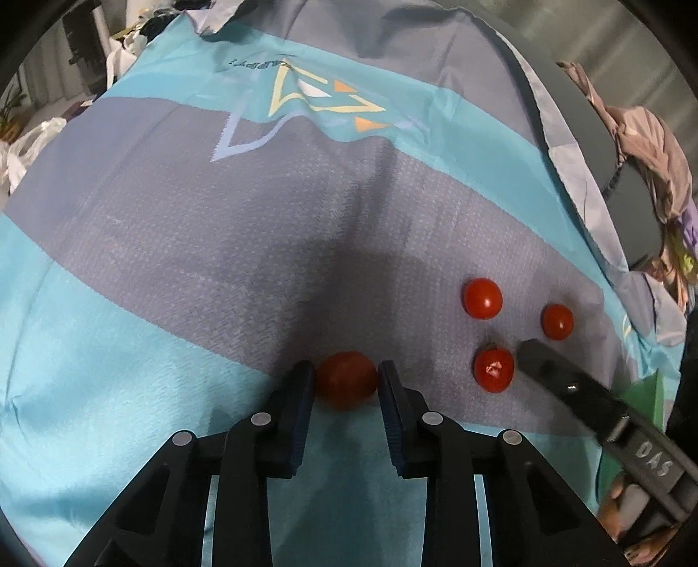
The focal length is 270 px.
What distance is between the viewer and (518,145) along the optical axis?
0.292 meters

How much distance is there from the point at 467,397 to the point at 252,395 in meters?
0.128

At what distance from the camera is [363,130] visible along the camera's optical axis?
183 millimetres

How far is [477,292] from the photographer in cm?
15.9

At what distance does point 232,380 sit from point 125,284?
0.086 m

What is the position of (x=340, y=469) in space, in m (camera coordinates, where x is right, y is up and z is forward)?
(-0.003, -0.085, 0.114)

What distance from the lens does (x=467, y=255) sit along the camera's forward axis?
0.180 meters

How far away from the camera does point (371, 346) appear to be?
0.143 m

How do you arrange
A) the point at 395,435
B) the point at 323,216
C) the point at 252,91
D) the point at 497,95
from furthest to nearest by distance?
the point at 497,95
the point at 252,91
the point at 323,216
the point at 395,435

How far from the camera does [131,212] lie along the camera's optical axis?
120 mm

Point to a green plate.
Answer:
(646, 393)

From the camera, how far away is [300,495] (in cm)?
10.2

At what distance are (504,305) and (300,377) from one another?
0.165m

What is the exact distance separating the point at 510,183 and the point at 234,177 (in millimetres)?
296

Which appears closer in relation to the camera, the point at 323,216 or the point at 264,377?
the point at 264,377

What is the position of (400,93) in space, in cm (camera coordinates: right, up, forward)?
(6.7, 26.0, 26.3)

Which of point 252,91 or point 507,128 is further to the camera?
point 507,128

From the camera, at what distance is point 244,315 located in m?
0.105
